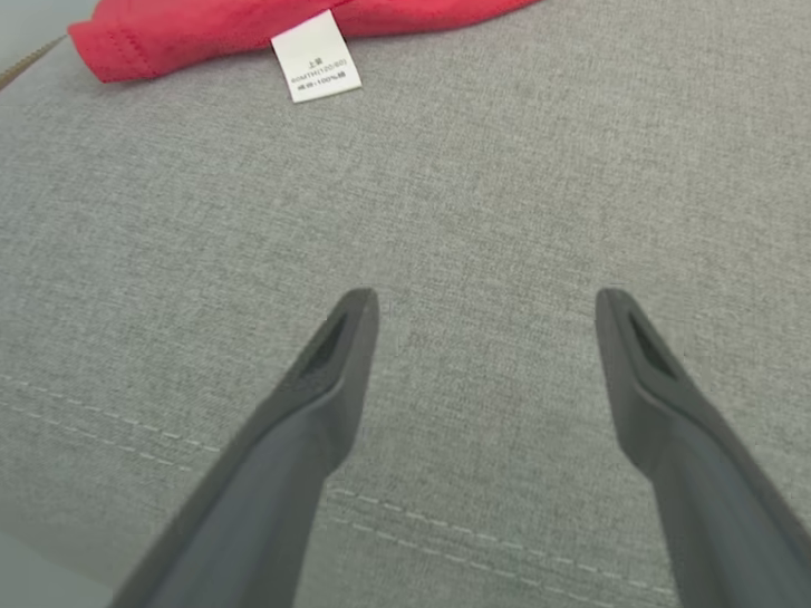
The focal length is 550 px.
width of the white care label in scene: 2.6cm.
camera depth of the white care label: 20.6cm.
